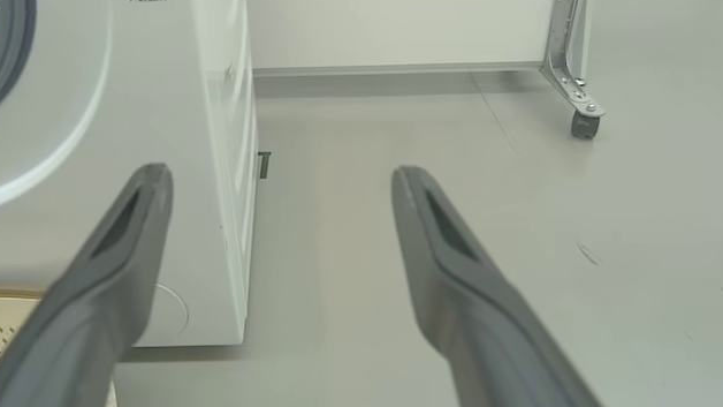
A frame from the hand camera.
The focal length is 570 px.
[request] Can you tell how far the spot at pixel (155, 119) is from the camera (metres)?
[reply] approximately 0.449 metres
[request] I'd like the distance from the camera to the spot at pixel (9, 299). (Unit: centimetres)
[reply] approximately 51.2 centimetres
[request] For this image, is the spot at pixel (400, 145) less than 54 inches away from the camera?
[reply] yes
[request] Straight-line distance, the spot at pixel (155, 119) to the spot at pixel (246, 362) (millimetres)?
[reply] approximately 321 millimetres
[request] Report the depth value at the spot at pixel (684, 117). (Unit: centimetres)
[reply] approximately 121.2 centimetres
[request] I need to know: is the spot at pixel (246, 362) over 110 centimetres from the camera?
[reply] no
